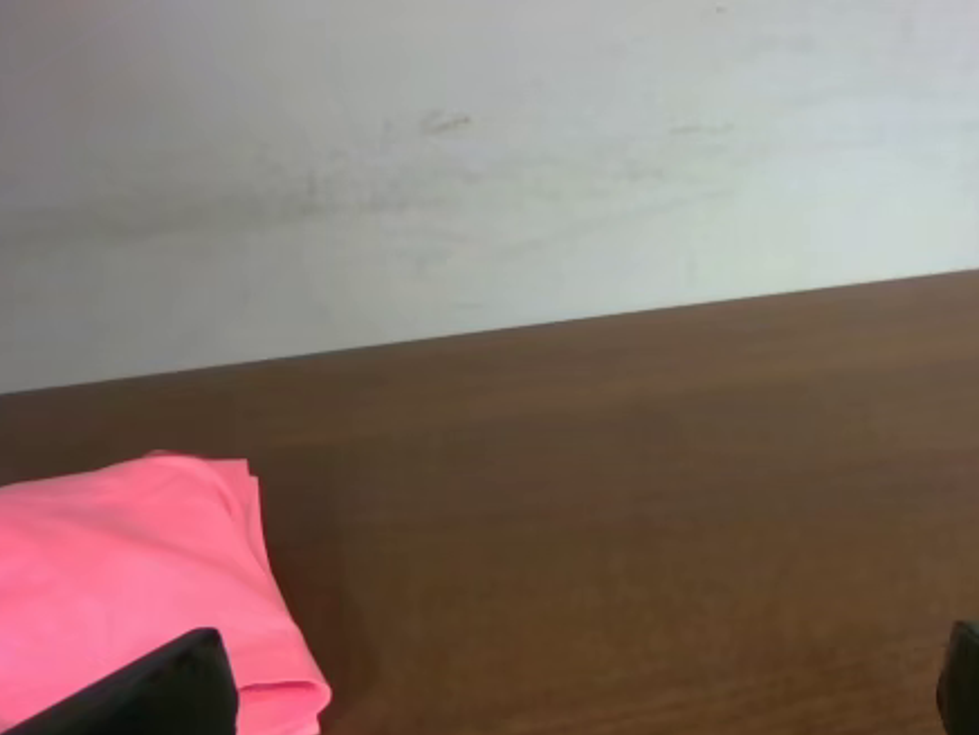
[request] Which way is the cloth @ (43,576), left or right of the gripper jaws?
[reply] left
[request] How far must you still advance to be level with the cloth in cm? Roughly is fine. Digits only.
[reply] 15
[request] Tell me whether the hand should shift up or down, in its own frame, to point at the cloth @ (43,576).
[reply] down
